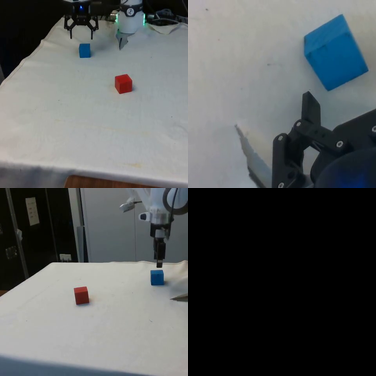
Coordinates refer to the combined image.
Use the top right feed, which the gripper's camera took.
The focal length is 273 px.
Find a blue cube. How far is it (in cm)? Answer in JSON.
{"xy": [334, 52], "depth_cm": 26.5}
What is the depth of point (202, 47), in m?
0.306
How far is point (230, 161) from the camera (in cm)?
41.1
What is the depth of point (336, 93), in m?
0.350
